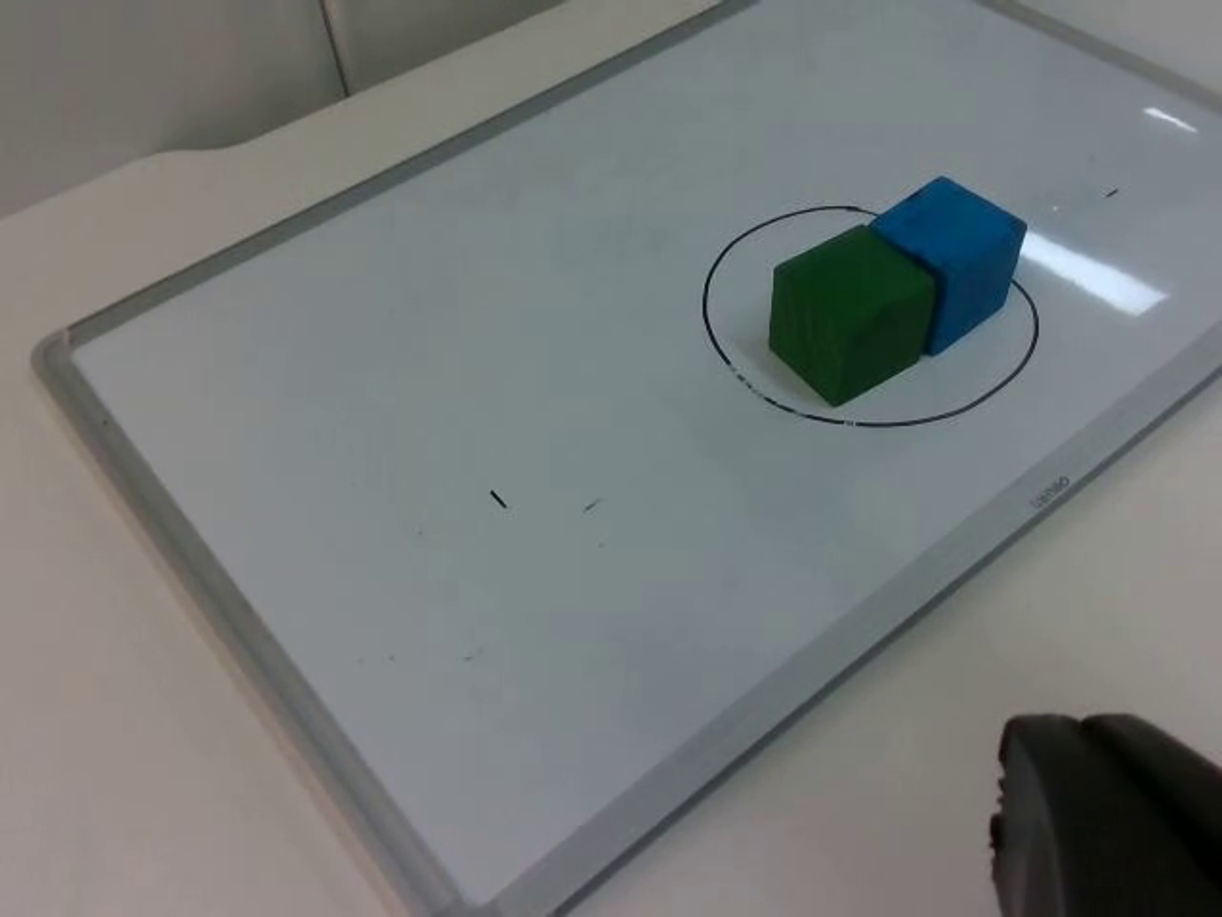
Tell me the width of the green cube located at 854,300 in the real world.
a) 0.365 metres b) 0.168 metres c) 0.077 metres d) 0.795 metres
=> c
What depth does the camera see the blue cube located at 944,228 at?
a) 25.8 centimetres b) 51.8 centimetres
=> b
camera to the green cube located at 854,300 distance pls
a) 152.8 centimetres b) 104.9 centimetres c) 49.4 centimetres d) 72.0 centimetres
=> c
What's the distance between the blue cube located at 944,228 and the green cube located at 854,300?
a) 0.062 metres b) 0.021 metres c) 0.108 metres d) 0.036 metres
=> a
